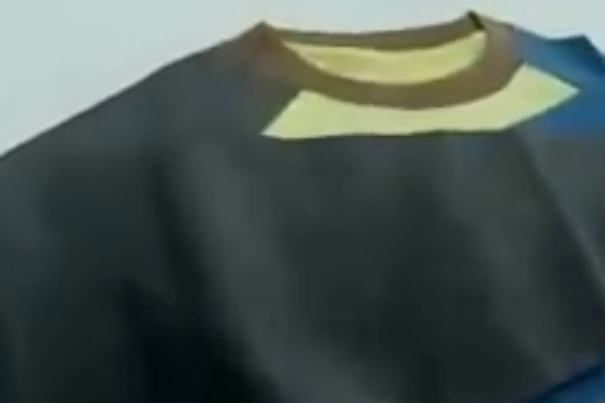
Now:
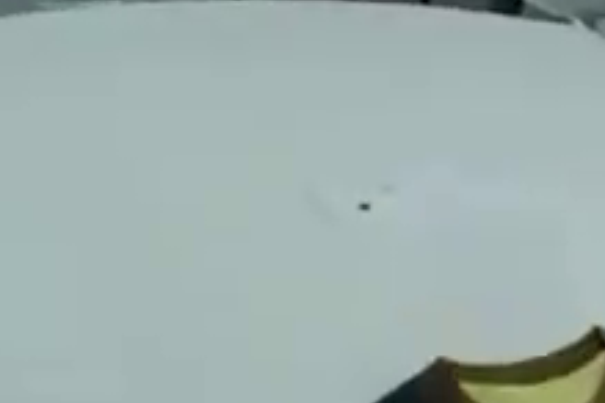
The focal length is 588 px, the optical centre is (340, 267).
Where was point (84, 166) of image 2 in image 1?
out of view
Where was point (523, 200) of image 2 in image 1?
out of view
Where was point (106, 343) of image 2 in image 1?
out of view
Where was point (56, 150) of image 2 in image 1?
out of view
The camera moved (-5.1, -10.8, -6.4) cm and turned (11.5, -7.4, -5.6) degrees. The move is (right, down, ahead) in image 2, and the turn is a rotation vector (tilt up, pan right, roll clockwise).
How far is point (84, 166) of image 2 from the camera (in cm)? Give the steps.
In image 1: out of view, so can't triangulate
Depth by eye ≈ 44.7 cm
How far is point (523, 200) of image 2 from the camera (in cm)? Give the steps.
In image 1: out of view, so can't triangulate
Depth by eye ≈ 48.4 cm
